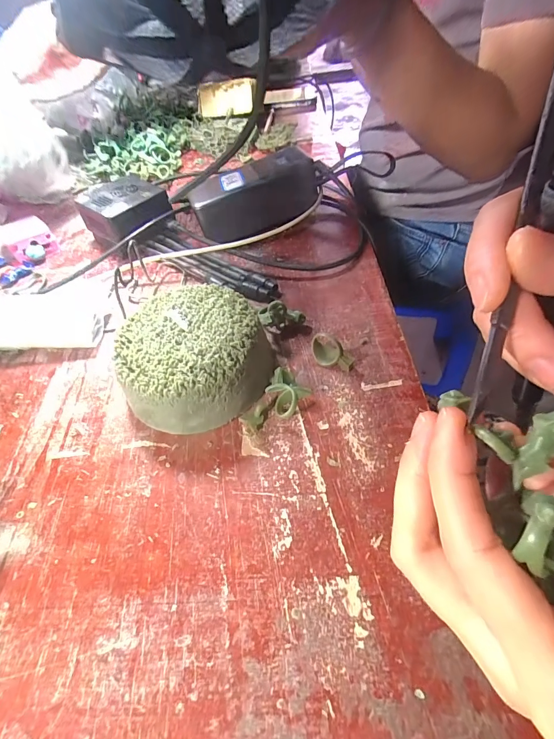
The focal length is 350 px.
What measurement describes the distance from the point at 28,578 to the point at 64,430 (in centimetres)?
9.4

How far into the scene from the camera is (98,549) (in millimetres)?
197

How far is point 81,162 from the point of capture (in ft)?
1.69

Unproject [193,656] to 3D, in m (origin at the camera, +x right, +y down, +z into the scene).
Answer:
(-0.038, 0.132, 0.162)

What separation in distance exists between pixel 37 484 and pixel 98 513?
0.05 meters

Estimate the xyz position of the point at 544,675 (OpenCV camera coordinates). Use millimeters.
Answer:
(65, 75, 86)

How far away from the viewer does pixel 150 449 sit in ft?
0.77

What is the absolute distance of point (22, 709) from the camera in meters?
0.16

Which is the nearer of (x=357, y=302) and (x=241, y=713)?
(x=241, y=713)

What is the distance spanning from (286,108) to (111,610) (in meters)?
0.77

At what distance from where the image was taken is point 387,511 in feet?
0.64

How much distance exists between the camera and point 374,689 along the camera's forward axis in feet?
0.49

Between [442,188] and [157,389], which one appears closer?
[157,389]

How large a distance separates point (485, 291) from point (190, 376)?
0.16m

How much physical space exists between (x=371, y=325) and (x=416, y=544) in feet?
0.65

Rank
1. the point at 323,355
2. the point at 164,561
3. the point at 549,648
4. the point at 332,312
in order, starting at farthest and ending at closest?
the point at 332,312 > the point at 323,355 > the point at 164,561 > the point at 549,648

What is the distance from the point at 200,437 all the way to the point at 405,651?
0.16 metres

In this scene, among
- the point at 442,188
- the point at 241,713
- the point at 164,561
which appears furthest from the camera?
the point at 442,188

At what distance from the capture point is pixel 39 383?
0.28 metres

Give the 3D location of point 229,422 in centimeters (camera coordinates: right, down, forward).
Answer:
(-3.2, 3.6, 24.1)

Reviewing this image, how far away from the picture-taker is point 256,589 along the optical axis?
0.581 feet

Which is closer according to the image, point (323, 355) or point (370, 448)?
point (370, 448)

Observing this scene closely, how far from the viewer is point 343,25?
0.29m
